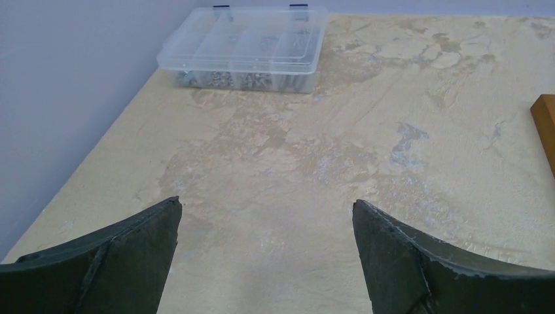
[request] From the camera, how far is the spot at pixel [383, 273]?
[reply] About 106 mm.
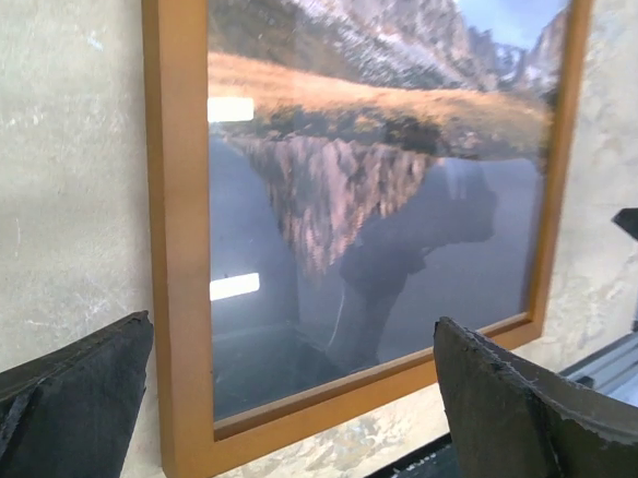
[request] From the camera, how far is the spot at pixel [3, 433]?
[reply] About 75 mm.
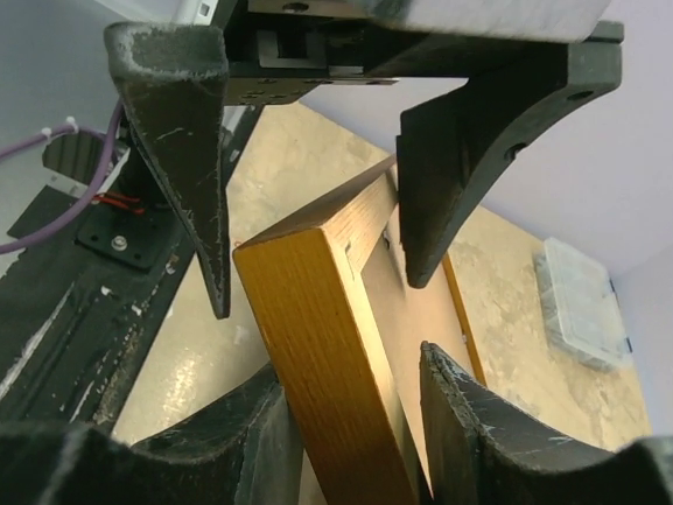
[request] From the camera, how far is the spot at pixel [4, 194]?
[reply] About 471 mm.
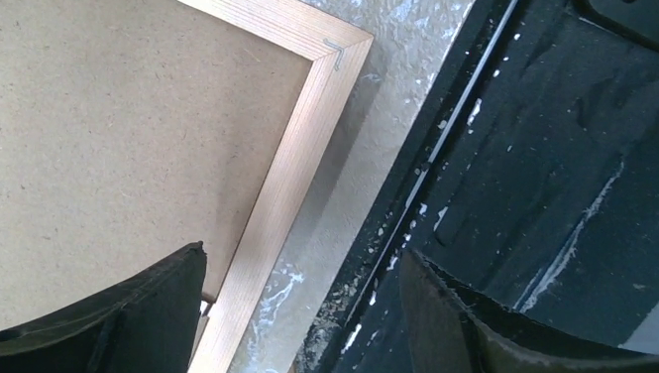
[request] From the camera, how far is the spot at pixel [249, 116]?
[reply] About 160 mm.
